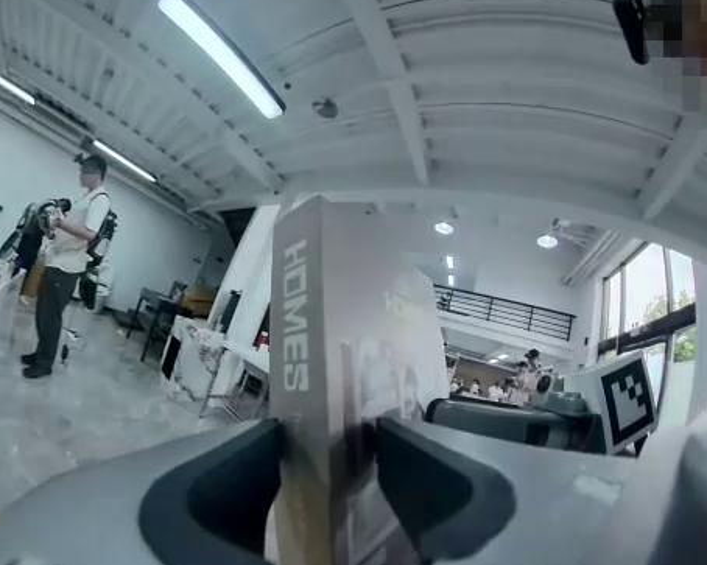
From the lens, the spot at pixel (220, 411) is about 1.99 metres away.
Judging by eye, the spot at pixel (324, 145) is 2.19 metres from the camera.
The z-distance from the camera to the spot at pixel (142, 361) is 2.16 metres.
Between the spot at pixel (324, 145) and the spot at pixel (354, 157), the distance is 0.32 metres.
